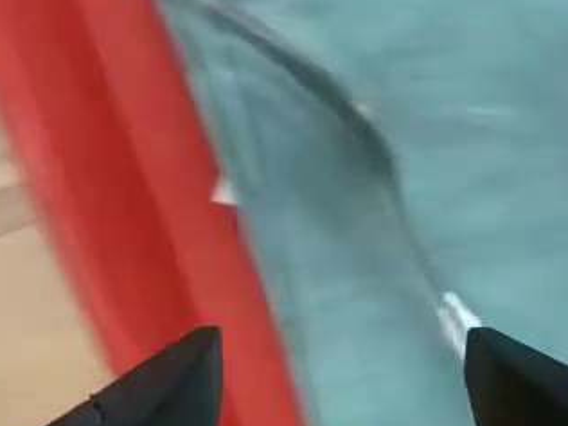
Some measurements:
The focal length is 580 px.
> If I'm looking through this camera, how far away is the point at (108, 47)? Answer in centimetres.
15 centimetres
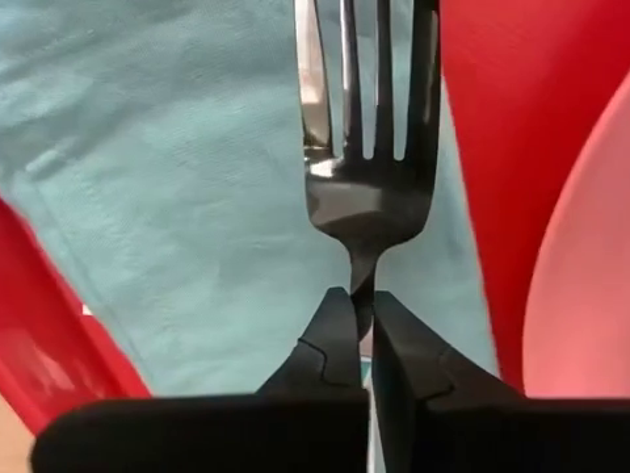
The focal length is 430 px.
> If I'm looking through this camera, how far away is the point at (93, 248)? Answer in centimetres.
13 centimetres
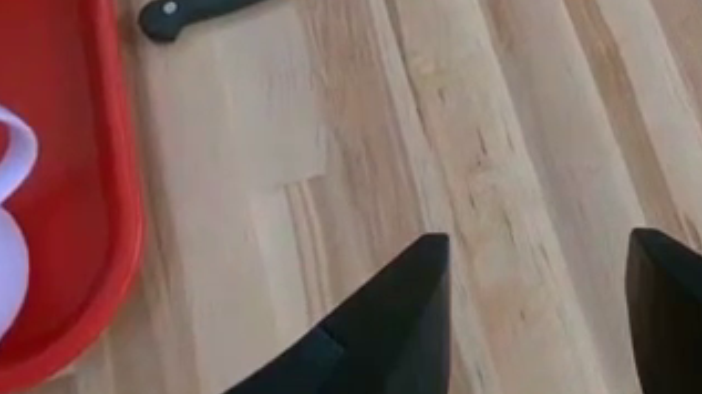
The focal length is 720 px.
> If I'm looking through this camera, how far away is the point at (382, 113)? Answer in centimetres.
35 centimetres
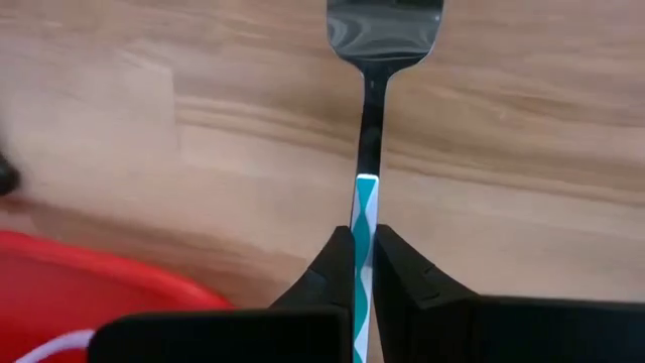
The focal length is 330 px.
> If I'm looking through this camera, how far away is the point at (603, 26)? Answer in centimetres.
9 centimetres
